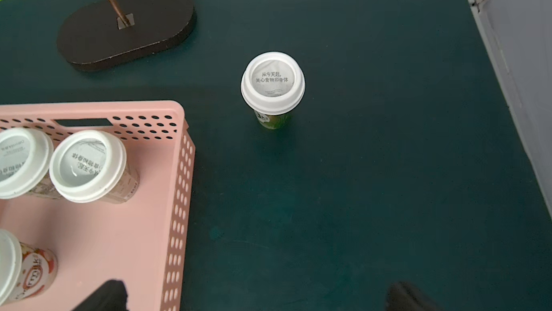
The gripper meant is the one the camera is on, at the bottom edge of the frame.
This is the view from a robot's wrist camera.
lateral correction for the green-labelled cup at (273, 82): Right: 23 millimetres.
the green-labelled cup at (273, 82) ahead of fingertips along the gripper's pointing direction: 242 millimetres.
